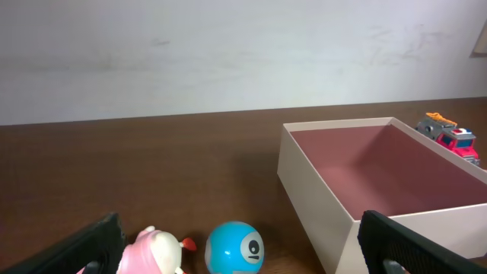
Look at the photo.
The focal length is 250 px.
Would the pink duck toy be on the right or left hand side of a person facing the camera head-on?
Right
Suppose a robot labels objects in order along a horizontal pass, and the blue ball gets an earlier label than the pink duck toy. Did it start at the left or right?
Right
